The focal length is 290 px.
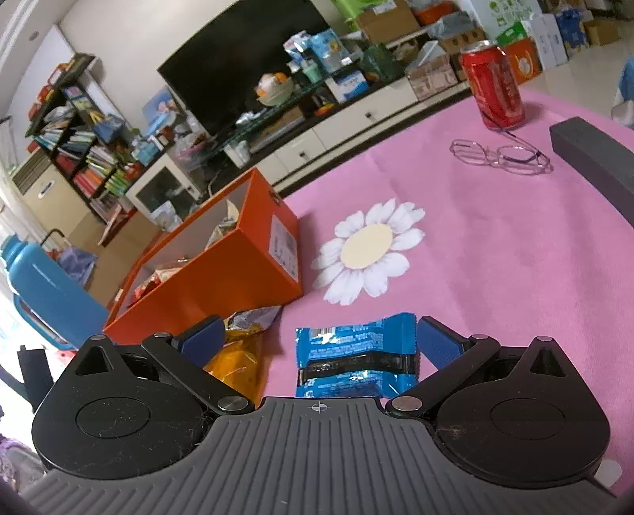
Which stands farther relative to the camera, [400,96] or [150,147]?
[150,147]

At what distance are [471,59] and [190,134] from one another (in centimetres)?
174.3

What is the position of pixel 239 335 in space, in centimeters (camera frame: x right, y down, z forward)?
(-7.6, 8.0, 25.4)

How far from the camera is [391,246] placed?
0.940ft

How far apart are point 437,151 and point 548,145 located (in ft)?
0.501

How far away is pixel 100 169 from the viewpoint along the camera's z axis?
1773 millimetres

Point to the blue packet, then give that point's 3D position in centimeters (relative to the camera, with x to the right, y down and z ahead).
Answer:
[357,357], at (2.3, 7.5, 19.2)

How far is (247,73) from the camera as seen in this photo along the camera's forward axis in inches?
59.22

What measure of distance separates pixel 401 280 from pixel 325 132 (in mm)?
1348

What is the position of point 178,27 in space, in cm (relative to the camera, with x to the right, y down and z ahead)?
(-102.8, -155.8, 148.5)

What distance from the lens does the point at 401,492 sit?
3.5cm

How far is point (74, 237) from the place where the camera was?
69.13 inches

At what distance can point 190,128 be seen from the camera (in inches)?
69.96

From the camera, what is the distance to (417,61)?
1.256 metres

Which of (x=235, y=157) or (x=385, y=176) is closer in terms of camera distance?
(x=385, y=176)

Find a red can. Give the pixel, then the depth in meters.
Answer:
[495, 87], 0.273 meters

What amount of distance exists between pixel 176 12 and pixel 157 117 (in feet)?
2.710

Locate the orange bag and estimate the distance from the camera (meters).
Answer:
[238, 357], 0.249 meters

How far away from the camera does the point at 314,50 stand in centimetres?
133.0

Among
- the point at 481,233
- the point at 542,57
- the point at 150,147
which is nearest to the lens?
the point at 481,233
